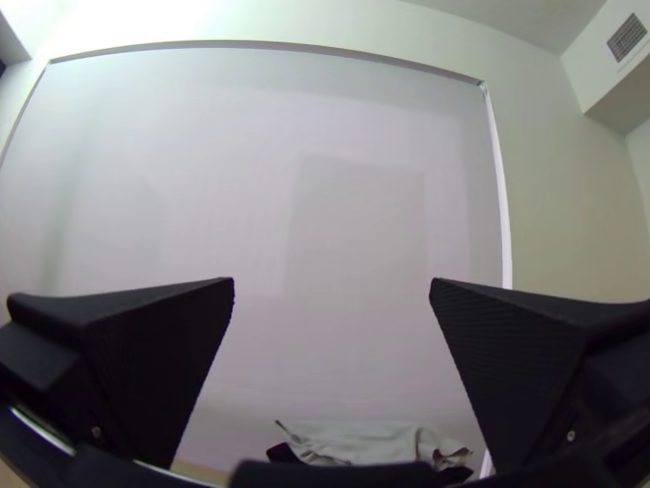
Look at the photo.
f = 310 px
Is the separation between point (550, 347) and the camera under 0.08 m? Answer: Yes.
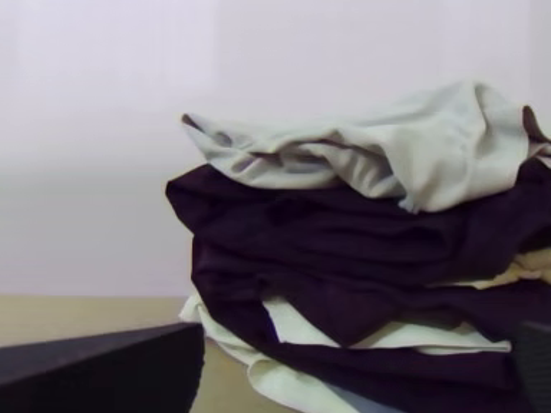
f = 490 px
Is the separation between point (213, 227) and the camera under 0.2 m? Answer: No.
